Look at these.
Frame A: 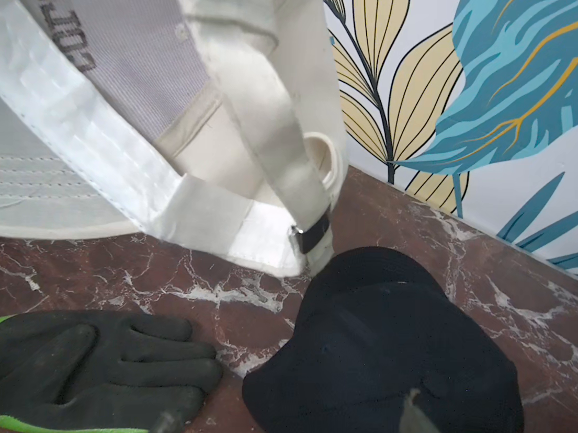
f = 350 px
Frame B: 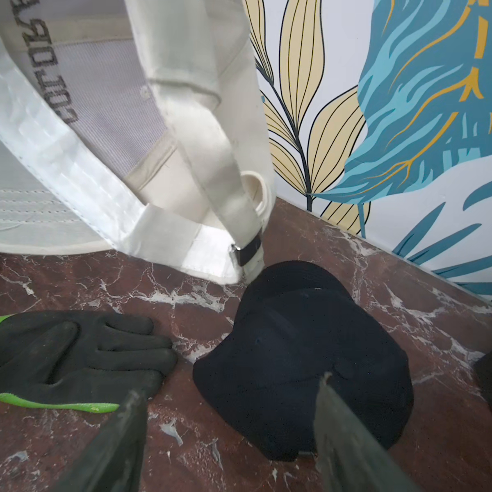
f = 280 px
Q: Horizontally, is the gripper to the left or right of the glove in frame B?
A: Right.
